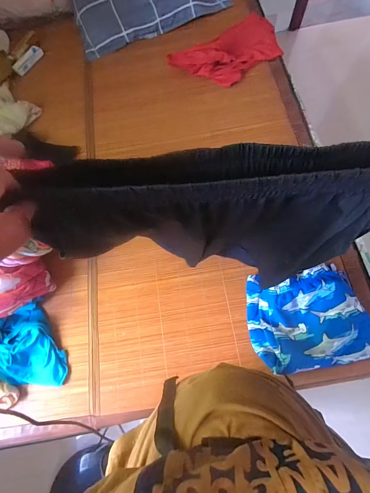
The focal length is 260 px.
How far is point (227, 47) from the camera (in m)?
0.887
